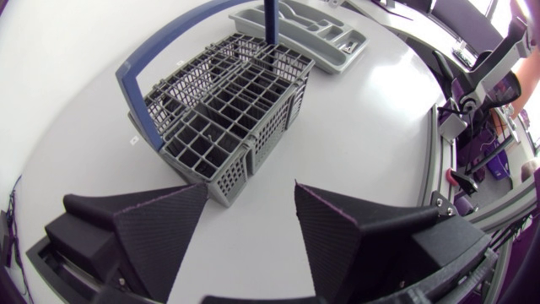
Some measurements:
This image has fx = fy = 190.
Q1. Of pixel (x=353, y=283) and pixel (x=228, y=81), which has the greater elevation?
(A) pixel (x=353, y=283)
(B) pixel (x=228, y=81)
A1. A

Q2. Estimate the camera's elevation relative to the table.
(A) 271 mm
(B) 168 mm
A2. A

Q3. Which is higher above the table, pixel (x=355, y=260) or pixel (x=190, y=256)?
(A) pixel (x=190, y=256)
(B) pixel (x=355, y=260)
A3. B

